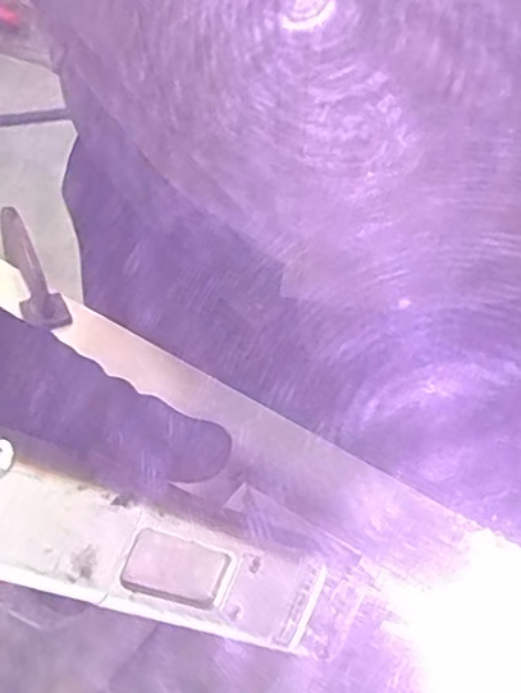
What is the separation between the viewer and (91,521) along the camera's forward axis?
19.3cm

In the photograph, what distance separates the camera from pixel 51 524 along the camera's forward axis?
187 mm

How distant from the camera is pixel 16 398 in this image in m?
0.224

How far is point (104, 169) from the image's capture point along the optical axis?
491mm

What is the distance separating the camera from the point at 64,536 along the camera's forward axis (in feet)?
0.620

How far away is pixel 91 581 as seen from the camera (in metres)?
0.195

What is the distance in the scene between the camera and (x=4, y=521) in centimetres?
17.9
